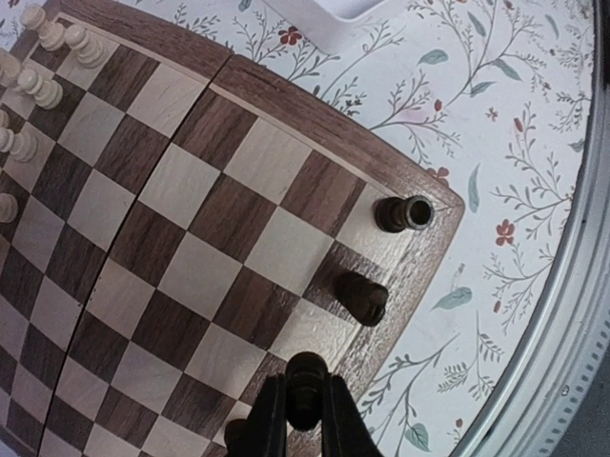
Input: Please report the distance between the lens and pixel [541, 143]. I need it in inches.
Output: Approx. 7.6 inches.
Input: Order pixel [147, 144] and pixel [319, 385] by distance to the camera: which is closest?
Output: Pixel [319, 385].
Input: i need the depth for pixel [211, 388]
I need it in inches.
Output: Approx. 5.5 inches.
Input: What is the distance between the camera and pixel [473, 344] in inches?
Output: Approx. 7.2 inches.
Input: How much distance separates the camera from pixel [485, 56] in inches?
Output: Approx. 7.4 inches.
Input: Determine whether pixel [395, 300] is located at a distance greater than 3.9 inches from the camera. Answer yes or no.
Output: Yes.
